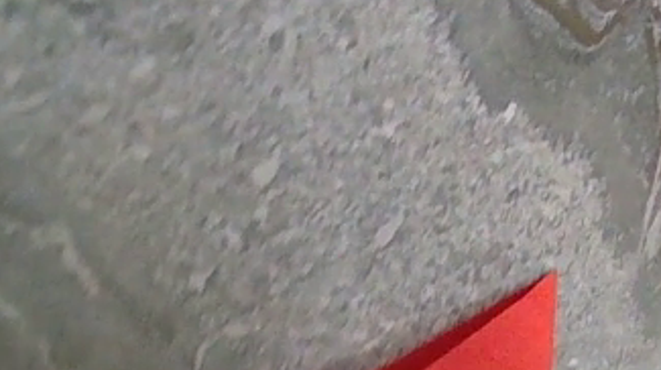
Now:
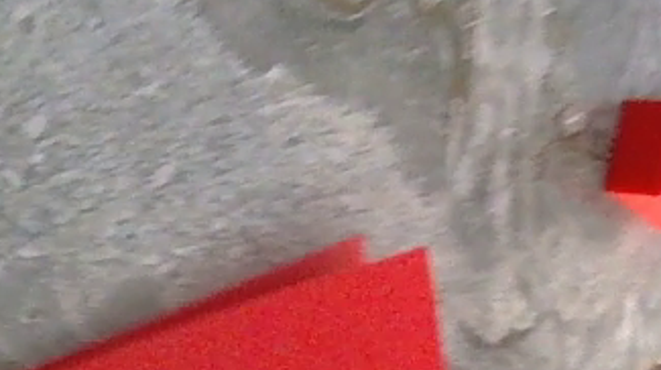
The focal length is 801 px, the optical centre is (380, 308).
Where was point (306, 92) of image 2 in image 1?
[535, 136]
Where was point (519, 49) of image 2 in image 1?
out of view
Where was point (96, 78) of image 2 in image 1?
[337, 113]
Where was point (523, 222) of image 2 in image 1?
out of view
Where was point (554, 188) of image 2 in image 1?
out of view
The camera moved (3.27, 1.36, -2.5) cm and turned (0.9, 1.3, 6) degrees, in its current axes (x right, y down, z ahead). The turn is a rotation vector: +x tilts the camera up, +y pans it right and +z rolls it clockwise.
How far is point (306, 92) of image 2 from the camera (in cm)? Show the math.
Match in image 1: (535, 136)
Lens distortion: small
With the camera's turn undone = (535, 136) rotated by (-0.9, -1.3, -6) degrees = (498, 136)
Parallax in x = 498 - 306 = 192 px
Pixels from centre = 498 - 380 = 118 px
Depth = (focal length * move right - pixels from centre * move ahead) / parallax = (801 * 3.27 - 118 * (-2.5)) / 192 = (2619.27 - (-295)) / 192 = 2914.27 / 192 = 15.2 cm
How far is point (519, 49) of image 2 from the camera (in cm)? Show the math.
Match in image 1: out of view, so can't triangulate
Estimated depth ≈ 20.9 cm
